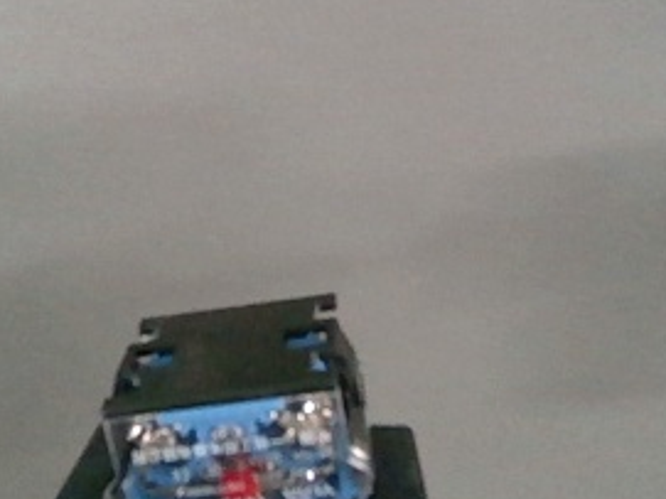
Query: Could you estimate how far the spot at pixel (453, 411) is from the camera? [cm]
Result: 32.8 centimeters
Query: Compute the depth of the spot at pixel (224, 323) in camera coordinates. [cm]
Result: 14.9 centimeters
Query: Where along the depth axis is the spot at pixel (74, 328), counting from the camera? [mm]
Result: 318 millimeters
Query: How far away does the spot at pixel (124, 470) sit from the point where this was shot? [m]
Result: 0.131 meters
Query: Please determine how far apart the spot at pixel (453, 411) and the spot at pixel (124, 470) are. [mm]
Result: 210 millimeters
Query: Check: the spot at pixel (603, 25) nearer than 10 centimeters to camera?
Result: no
